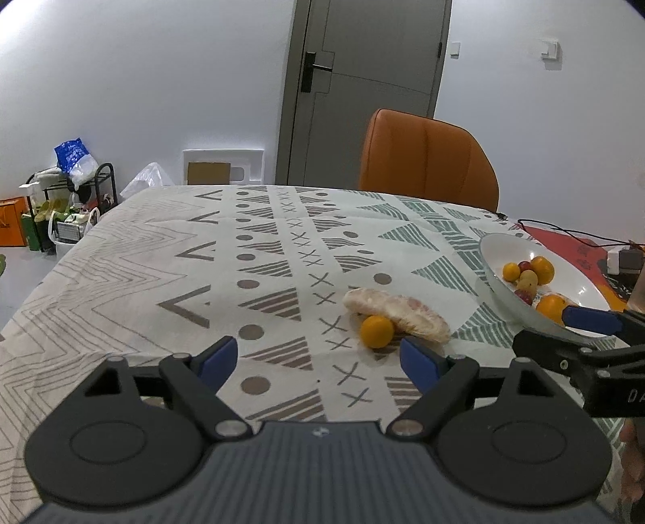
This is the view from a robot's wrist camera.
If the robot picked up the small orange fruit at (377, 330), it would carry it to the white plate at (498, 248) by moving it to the right in the frame.
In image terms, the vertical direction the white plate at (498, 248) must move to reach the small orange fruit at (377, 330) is down.
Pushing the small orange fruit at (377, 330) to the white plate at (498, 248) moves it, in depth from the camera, farther
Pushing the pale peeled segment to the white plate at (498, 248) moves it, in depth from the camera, farther
